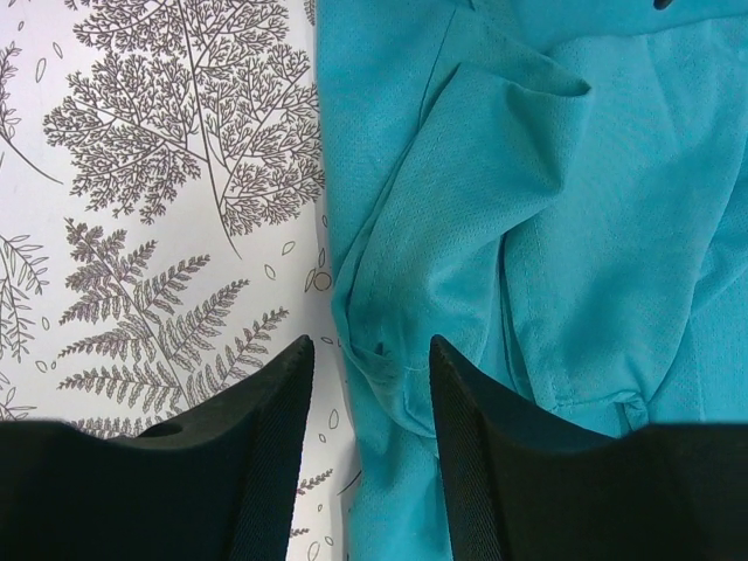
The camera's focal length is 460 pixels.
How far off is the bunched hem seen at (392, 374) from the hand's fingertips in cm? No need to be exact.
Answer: 2 centimetres.
